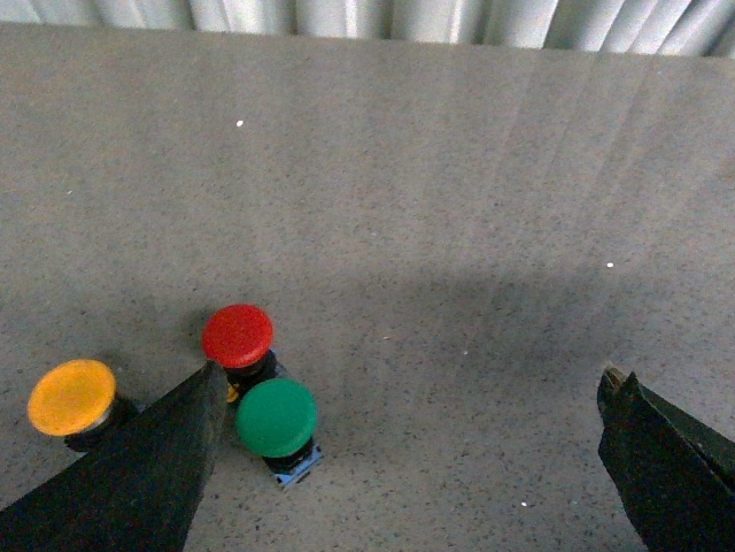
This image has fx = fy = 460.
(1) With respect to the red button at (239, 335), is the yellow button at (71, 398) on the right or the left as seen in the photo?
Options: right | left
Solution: left
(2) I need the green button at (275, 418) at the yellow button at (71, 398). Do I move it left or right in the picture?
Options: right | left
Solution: left
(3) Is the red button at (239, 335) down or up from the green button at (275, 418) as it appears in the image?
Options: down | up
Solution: up
